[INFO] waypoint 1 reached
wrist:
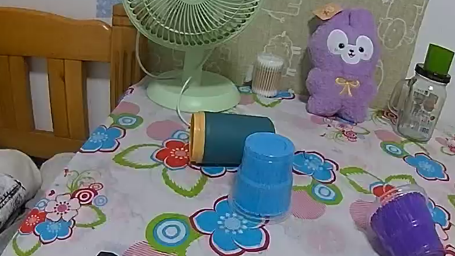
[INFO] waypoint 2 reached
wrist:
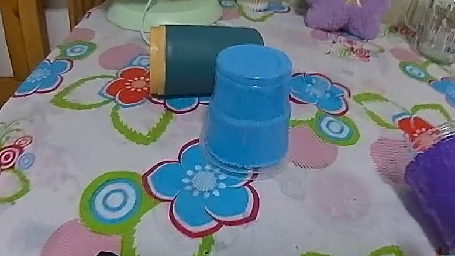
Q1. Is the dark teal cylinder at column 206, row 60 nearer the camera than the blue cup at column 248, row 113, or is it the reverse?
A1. the blue cup

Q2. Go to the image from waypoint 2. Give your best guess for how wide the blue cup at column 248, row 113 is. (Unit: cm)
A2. about 6.0 cm

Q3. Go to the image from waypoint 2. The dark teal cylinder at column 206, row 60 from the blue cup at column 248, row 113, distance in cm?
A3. about 9.9 cm

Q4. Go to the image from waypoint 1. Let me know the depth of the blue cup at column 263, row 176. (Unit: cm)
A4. about 37.2 cm

